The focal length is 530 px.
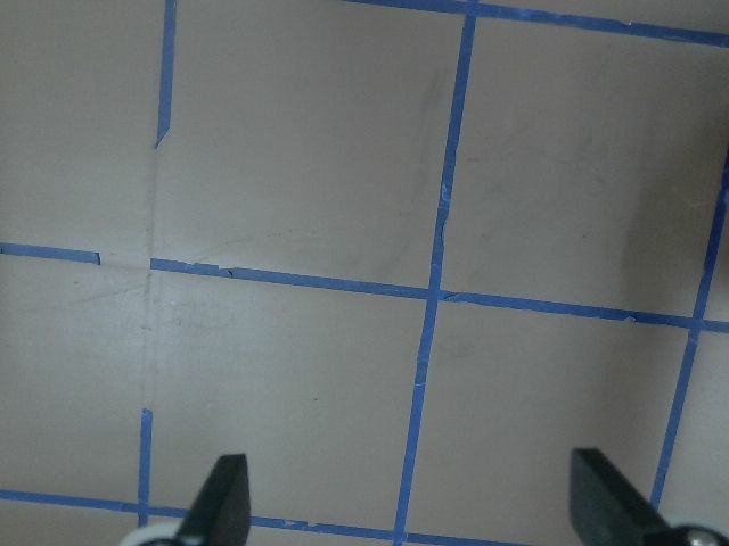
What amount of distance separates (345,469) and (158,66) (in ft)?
1.280

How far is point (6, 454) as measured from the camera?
1.629 ft

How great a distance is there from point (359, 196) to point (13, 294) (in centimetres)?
32.0

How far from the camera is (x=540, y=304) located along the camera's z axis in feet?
1.536

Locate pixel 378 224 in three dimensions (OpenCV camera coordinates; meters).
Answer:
(0.010, -0.042, 0.457)

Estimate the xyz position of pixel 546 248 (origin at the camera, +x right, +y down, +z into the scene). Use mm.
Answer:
(155, -21, 460)

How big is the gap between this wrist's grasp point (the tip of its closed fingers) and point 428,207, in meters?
0.318

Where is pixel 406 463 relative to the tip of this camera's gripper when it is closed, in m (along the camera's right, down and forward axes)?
(0.025, 0.121, 0.335)

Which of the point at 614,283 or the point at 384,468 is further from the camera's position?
the point at 384,468

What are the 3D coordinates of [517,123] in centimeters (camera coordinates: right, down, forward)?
(12.6, -12.5, 44.2)

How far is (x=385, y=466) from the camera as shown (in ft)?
1.626

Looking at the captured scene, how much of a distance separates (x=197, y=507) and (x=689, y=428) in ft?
1.671

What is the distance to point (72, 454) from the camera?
0.496m

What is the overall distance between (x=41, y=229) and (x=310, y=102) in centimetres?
25.8

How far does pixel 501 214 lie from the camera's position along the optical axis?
45.5 cm

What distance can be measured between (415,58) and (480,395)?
29.8 cm

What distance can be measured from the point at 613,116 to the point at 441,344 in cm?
24.1

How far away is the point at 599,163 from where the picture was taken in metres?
0.447

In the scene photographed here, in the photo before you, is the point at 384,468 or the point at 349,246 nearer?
the point at 349,246

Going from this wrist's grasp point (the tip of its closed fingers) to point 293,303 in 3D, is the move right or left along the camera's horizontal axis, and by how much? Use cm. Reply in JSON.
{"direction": "left", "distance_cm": 7.7}

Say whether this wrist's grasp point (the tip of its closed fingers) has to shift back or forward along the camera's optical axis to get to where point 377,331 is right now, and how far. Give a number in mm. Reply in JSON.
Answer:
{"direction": "forward", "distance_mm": 313}

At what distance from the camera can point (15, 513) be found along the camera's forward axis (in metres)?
0.507

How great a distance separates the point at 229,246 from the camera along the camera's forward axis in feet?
1.512

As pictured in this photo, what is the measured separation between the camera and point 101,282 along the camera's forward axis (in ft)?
1.533
